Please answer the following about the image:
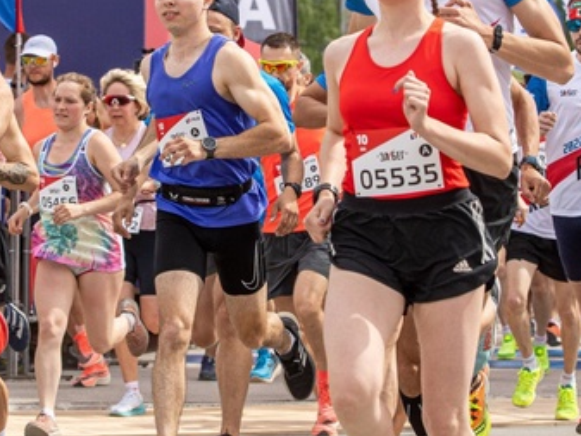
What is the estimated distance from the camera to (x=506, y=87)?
27.6 ft

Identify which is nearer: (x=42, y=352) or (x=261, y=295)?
(x=261, y=295)

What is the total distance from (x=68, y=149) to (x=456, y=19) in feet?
19.7

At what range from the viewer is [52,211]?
38.5 feet

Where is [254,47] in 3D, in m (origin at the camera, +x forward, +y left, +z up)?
(21.59, 0.36, 1.68)

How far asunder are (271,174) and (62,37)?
217 inches

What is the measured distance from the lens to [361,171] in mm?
6785

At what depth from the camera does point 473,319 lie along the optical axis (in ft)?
21.9

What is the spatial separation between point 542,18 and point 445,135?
1741 millimetres

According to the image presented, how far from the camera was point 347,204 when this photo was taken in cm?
686

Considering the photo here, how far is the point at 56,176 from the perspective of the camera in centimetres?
1293

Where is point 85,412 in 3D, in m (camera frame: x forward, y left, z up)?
(13.62, 1.26, -1.20)

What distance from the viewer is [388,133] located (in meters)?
6.71

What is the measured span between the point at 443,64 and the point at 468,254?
59 centimetres

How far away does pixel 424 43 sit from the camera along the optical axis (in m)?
6.72

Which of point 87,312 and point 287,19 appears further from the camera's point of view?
point 287,19

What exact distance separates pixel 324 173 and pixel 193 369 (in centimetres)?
1070

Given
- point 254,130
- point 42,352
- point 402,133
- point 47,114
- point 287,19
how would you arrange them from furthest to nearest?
point 287,19 → point 47,114 → point 42,352 → point 254,130 → point 402,133

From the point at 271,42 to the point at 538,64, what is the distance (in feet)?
16.7

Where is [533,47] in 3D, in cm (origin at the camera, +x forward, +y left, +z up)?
(779, -87, 61)

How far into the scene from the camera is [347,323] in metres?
6.63

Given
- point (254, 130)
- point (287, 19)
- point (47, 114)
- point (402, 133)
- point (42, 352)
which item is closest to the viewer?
point (402, 133)

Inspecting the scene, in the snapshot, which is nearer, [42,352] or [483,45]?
[483,45]
